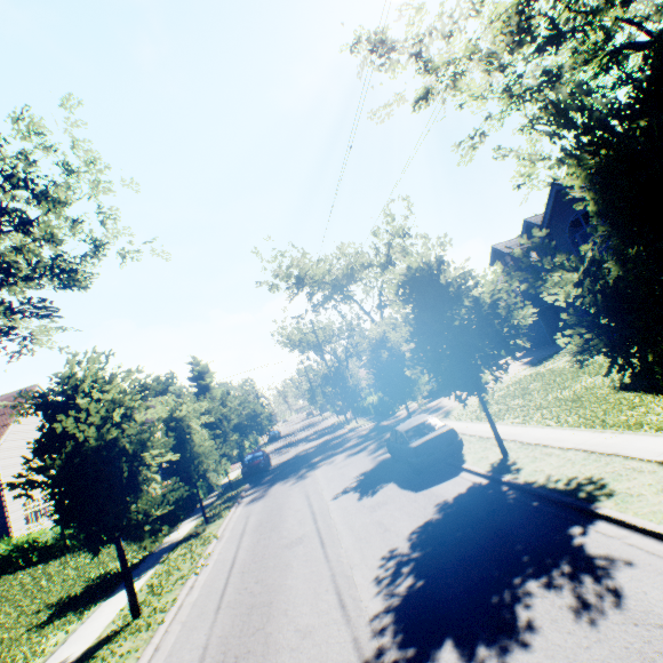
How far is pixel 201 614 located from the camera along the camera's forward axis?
863cm

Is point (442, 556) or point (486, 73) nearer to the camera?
point (442, 556)

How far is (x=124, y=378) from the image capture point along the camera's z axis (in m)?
11.3

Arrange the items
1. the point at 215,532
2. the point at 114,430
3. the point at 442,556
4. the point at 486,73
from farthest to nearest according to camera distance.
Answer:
1. the point at 215,532
2. the point at 486,73
3. the point at 114,430
4. the point at 442,556

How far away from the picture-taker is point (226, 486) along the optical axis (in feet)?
90.2

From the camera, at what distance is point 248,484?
24717mm

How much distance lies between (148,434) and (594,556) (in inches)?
382

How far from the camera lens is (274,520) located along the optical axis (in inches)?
550

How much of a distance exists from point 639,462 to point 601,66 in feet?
36.9

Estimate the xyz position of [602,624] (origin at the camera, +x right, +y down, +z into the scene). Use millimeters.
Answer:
(3256, 3520, 4243)

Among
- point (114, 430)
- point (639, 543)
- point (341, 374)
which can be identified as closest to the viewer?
point (639, 543)

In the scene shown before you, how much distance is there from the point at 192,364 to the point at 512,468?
4486cm

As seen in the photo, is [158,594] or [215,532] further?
[215,532]

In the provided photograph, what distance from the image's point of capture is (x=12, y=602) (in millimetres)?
14473

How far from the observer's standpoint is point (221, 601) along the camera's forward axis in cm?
887

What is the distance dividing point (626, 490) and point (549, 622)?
347cm

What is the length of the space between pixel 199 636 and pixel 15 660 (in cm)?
628

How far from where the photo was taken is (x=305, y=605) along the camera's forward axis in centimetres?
723

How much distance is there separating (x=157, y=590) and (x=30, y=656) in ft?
10.1

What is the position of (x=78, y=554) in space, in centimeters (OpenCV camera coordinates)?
(-1281, 1139, 1890)

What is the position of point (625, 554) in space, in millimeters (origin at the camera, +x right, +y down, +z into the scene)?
(4335, 3299, 5210)

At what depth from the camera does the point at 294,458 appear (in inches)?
1147

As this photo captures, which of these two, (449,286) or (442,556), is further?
(449,286)
